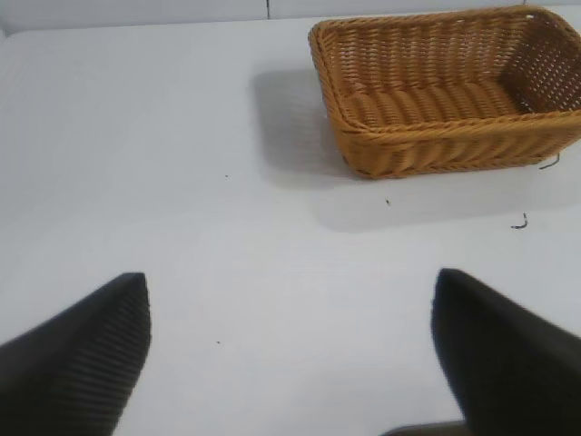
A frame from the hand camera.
Along the camera's viewing axis, the spot at x=77, y=81 is 52.2 centimetres out.
Going straight from the spot at x=483, y=94 to the spot at x=123, y=230 covers 39.6 centimetres.
The vector from the spot at x=22, y=227 to the spot at x=204, y=137 has a length of 18.0 centimetres.
